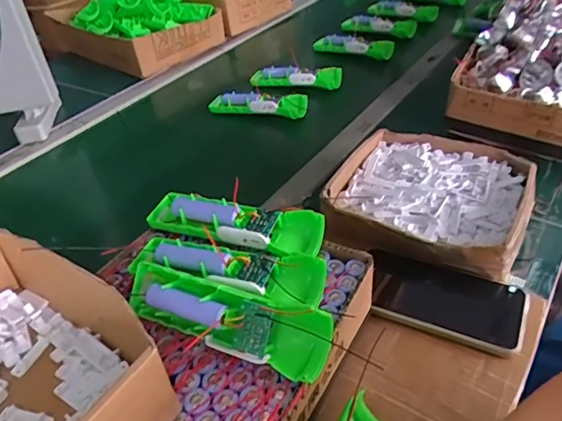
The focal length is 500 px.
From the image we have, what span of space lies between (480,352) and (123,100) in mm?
695

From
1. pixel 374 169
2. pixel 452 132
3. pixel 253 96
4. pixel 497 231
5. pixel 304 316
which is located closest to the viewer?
pixel 304 316

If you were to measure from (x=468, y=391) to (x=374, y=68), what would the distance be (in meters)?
0.703

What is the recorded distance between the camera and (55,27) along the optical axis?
44.94 inches

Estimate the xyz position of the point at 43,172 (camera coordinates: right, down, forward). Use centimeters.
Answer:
(-38.9, -6.4, 85.2)

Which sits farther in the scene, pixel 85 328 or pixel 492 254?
pixel 492 254

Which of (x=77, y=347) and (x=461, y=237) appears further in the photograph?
(x=461, y=237)

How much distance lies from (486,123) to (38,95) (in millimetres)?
687

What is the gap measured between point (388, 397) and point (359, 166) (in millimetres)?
298

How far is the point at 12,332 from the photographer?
396 millimetres

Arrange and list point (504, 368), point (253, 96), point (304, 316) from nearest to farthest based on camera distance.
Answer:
point (304, 316) → point (504, 368) → point (253, 96)

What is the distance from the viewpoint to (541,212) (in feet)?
1.898

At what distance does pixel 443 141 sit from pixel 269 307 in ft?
1.236

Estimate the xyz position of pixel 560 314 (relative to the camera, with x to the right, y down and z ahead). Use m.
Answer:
(0.675, 0.252, 1.186)

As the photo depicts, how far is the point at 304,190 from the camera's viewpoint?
2.167 ft

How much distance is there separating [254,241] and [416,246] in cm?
17.4

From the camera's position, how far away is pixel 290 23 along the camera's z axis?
3.815 feet

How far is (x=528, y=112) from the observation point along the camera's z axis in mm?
615

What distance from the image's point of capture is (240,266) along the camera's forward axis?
1.343 ft

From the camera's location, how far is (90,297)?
0.373 m

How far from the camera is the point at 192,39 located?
1034 millimetres

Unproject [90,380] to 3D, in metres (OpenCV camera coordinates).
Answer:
(-0.131, 0.117, 0.361)

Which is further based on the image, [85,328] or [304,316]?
[85,328]
